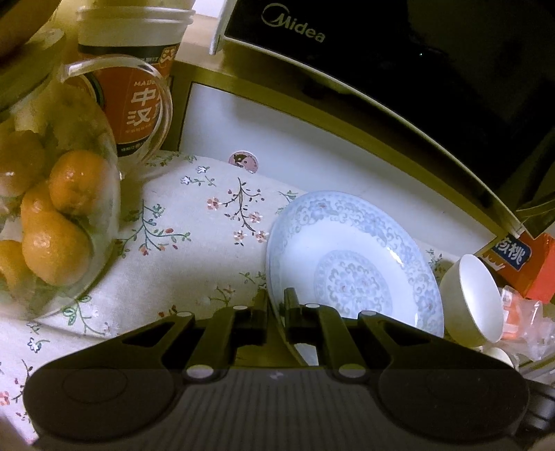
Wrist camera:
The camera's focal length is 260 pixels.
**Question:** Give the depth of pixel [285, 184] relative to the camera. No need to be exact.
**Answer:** 9 inches

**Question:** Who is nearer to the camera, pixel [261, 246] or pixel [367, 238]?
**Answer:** pixel [261, 246]

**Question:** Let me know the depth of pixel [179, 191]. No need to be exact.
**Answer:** 7 inches

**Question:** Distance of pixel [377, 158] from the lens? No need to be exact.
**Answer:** 9 inches

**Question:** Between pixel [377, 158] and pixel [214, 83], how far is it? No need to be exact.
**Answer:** 6 inches

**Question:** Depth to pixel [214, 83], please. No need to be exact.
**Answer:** 7 inches

